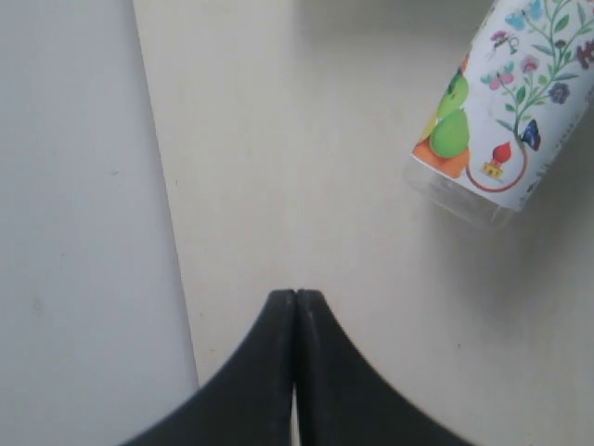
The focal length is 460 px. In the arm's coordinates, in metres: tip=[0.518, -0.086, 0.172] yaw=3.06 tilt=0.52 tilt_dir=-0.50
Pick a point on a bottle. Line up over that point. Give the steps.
Bottle: at (518, 95)
Spot straight below the gripper: (442, 211)
Error right in the picture: about 0.041 m
Error up in the picture: about 0.067 m
Picture right, in the arm's axes = (cos(yaw), sin(yaw)) = (cos(3.06), sin(3.06)) = (-0.997, 0.082)
Picture up, in the arm's axes = (-sin(yaw), cos(yaw)) = (-0.082, -0.997)
Move = error right * picture right + error up * picture up = 0.041 * (-0.997, 0.082) + 0.067 * (-0.082, -0.997) = (-0.046, -0.063) m
New position = tip + move = (0.518, -0.086) + (-0.046, -0.063) = (0.472, -0.149) m
Length of the move = sqrt((-0.046)^2 + (-0.063)^2) = 0.078 m
Lined up already (within 0.02 m)? 0.078 >= 0.02, so no
